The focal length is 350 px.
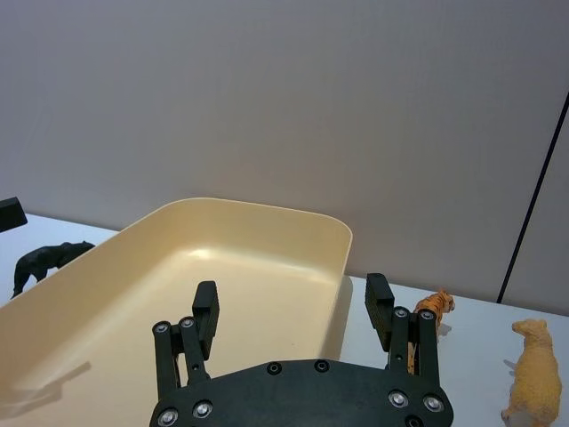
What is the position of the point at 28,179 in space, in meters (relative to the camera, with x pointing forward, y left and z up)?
(0.567, 0.423, 0.056)

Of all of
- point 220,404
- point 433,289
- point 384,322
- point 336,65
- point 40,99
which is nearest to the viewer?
point 220,404

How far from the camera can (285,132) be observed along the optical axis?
420mm

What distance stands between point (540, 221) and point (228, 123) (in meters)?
0.374

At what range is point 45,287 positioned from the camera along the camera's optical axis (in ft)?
1.022

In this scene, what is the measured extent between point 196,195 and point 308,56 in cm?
23.7

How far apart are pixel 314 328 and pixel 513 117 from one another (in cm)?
29.7

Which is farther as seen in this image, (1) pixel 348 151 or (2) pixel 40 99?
(2) pixel 40 99

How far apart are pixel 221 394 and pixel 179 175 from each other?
1.371 ft

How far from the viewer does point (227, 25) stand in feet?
1.283

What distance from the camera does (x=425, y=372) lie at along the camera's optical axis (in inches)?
4.99

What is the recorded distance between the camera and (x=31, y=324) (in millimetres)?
302

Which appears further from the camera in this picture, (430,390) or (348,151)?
(348,151)

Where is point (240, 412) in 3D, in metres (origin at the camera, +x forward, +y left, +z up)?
(0.100, 0.013, -0.057)

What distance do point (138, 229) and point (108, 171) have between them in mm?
158

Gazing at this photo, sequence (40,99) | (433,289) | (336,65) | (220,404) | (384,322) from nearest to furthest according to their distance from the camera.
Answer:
(220,404) → (384,322) → (336,65) → (433,289) → (40,99)

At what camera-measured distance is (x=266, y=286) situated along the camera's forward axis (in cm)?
43.6

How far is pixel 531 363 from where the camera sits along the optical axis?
0.267 metres

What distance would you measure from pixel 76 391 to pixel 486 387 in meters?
0.374

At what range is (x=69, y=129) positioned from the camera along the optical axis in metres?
0.504

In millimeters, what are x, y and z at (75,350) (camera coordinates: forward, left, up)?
(337, 206, -133)

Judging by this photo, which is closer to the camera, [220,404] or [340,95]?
[220,404]

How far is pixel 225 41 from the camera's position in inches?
15.70
